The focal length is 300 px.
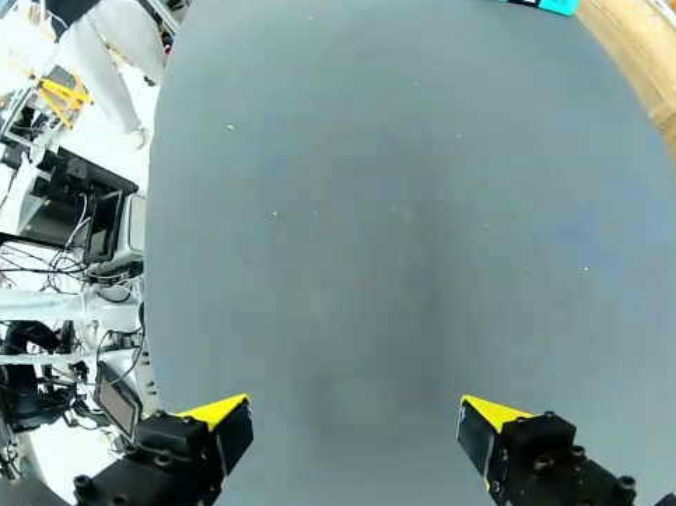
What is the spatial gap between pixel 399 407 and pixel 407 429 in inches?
0.86

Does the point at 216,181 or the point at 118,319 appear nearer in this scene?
the point at 216,181

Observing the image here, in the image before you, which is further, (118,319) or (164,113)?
(118,319)

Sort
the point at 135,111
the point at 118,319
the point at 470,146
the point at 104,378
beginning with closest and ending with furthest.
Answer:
the point at 470,146 → the point at 104,378 → the point at 118,319 → the point at 135,111

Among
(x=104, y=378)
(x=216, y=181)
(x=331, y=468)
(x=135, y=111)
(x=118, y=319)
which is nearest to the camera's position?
(x=331, y=468)

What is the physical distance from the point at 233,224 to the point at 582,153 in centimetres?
36.2

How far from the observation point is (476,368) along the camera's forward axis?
0.201m

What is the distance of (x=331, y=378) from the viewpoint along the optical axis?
21.8cm

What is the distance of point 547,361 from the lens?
0.191 metres

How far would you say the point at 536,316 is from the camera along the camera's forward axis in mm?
200

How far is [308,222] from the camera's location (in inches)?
9.63

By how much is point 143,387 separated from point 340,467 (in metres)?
0.873

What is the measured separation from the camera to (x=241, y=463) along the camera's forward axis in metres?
0.215

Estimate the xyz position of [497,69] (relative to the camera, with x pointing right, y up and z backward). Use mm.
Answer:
(174, 215, -249)

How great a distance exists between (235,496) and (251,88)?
17.29 inches

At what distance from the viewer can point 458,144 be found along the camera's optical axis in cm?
23.7

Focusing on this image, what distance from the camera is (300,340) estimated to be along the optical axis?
0.747 ft

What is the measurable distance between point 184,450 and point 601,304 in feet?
1.036

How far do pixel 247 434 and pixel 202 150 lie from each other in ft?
0.929

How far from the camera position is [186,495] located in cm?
4.8

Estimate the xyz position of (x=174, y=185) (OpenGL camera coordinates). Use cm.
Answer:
(-17.8, 7.8, -28.0)

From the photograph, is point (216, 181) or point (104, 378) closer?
point (216, 181)

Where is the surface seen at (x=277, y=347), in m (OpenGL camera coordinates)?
(-0.050, -0.077, -0.230)
